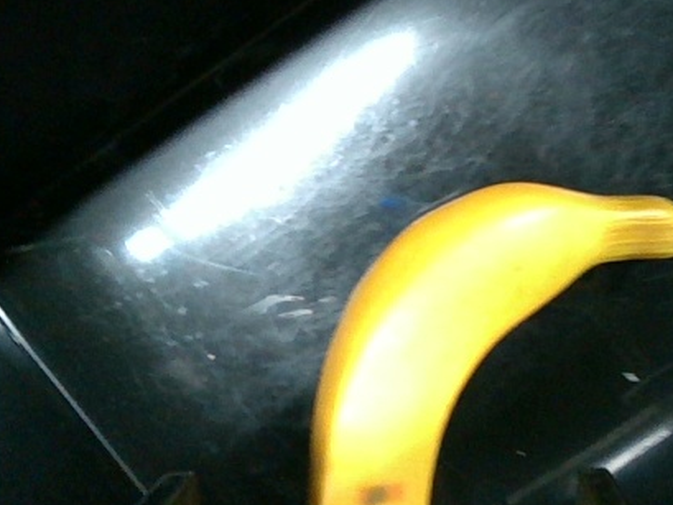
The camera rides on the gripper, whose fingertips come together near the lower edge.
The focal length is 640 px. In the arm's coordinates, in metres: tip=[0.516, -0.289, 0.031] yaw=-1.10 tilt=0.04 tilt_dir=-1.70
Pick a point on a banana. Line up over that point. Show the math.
Banana: pixel (489, 257)
Going straight down, the gripper lands at: (391, 485)
Gap right in the picture ≈ 0.026 m
Gap up in the picture ≈ 0.058 m
Picture right, in the arm's axes = (cos(yaw), sin(yaw)) = (cos(-1.10), sin(-1.10)) = (0.454, -0.891)
Picture up, in the arm's axes = (-sin(yaw), cos(yaw)) = (0.891, 0.454)
Move = gap right × picture right + gap up × picture up = 0.026 × (0.454, -0.891) + 0.058 × (0.891, 0.454) = (0.063, 0.003) m
Goal = tip + move = (0.516, -0.289) + (0.063, 0.003) = (0.579, -0.286) m
Length of the move = √(0.063² + 0.003²) = 0.063 m
Lined up before moving (within 0.02 m)? 0.063 ≥ 0.02, so no
